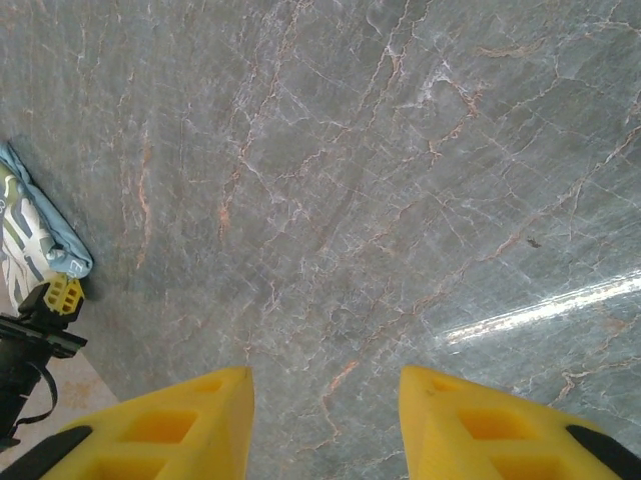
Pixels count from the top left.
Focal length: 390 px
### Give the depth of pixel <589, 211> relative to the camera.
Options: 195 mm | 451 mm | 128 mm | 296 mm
195 mm

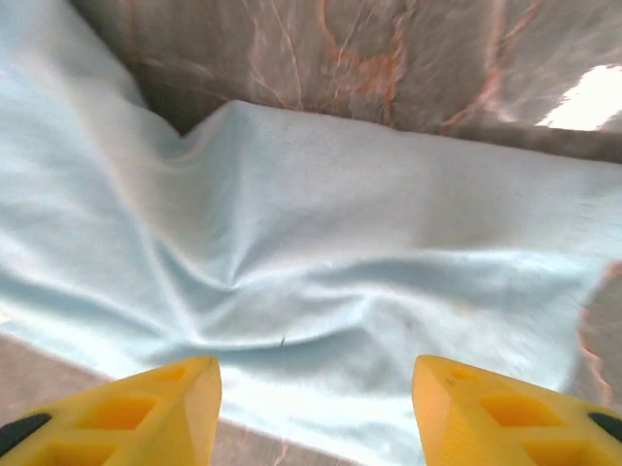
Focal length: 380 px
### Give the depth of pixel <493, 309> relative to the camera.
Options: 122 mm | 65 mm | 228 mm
122 mm

